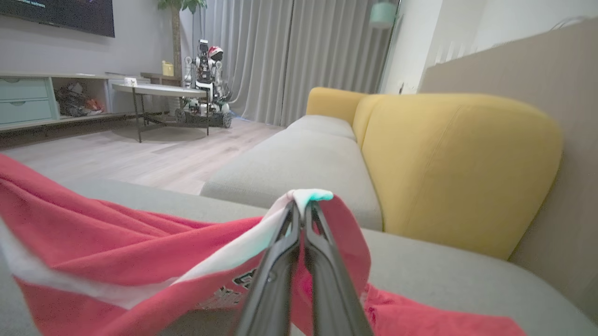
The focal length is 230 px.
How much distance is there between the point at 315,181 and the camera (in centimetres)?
70.9

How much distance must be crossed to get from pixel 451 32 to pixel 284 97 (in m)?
2.20

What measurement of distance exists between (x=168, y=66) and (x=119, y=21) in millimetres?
581

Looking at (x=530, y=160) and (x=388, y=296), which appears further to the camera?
(x=530, y=160)

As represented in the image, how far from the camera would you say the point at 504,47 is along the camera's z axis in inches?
31.13

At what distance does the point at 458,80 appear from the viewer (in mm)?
1088

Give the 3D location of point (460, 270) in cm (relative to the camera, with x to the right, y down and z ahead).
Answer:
(27.4, 17.7, 38.3)

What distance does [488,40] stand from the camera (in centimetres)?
128.8

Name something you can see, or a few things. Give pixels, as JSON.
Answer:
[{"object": "white-edged leg hem", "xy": [308, 196]}]

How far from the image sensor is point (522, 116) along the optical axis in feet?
1.49

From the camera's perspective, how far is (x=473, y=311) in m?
0.30

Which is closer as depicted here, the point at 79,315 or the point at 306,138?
the point at 79,315

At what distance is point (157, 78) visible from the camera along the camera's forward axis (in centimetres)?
243.7

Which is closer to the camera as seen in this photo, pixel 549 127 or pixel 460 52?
pixel 549 127

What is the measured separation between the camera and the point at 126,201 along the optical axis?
44.0 cm

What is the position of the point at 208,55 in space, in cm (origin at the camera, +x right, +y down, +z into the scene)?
(-98.2, -120.9, 248.4)

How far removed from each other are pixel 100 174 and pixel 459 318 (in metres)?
1.68

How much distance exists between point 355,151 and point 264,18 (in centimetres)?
274.9
